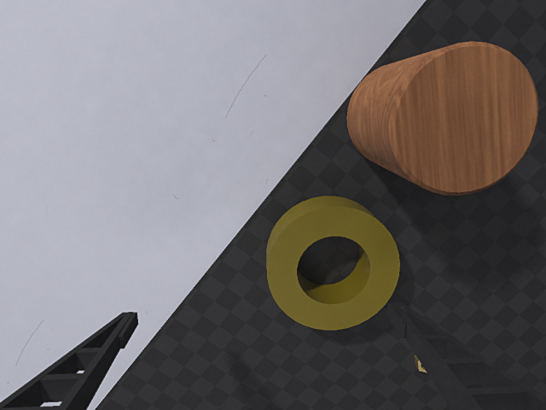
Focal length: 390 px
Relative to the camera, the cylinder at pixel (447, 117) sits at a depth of 112 mm.
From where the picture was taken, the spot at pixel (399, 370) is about 204 mm away.
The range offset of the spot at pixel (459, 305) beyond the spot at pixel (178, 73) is 31 mm.
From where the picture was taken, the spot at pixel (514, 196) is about 182 mm away.
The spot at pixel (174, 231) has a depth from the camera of 182 mm.
